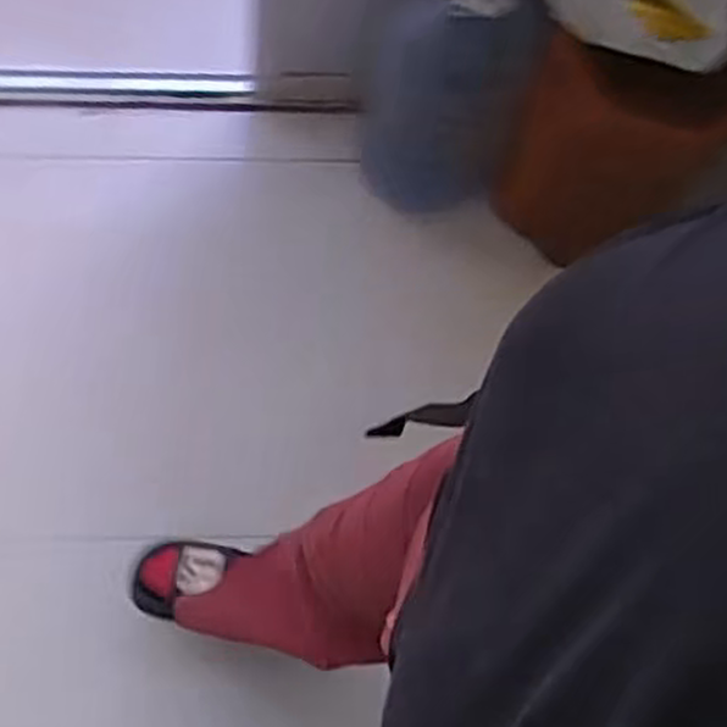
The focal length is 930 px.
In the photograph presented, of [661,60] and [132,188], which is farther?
[132,188]

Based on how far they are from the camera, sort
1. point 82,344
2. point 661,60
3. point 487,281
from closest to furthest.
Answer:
point 661,60, point 487,281, point 82,344

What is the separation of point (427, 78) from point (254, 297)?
0.522 m

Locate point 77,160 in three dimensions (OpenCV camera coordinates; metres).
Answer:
(-0.454, -0.323, 1.443)

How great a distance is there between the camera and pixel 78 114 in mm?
1439

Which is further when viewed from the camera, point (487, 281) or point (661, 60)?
point (487, 281)

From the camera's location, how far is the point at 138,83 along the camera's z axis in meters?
1.452

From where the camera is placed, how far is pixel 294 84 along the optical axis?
4.867 ft

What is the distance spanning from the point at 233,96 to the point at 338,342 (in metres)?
0.434

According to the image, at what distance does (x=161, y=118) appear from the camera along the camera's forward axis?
4.791ft

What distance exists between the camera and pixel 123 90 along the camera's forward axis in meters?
1.454

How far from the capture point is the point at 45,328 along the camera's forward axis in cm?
156.5

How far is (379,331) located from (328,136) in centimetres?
32.8

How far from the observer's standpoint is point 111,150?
1.451 m

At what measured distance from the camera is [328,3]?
5.005ft

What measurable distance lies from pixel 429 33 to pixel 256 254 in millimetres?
498

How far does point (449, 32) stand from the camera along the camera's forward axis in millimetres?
1153

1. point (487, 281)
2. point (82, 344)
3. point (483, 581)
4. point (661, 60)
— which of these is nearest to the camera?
point (483, 581)

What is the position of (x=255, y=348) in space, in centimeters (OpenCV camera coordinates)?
(-18.6, -2.6, 159.5)

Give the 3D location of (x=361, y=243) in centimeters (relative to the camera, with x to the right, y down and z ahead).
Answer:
(-0.3, -19.0, 147.0)

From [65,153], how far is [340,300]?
500 mm

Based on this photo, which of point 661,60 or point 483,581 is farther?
point 661,60

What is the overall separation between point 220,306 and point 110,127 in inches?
13.55
